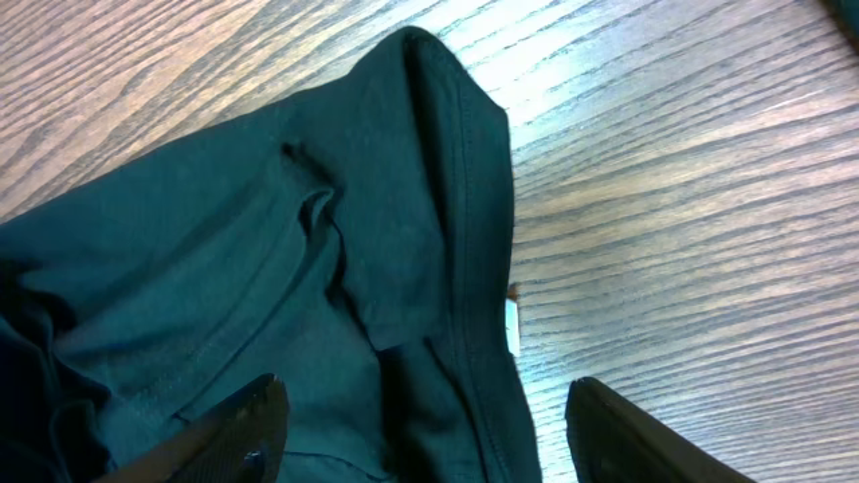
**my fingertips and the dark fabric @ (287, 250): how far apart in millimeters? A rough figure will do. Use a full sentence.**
Measured from the fingertips, the dark fabric @ (287, 250) is 119 mm away.

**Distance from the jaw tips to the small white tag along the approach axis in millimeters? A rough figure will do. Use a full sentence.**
Looking down the gripper's axis, the fingertips are behind the small white tag by 91 mm.

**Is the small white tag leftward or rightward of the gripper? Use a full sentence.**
The small white tag lies to the gripper's right.

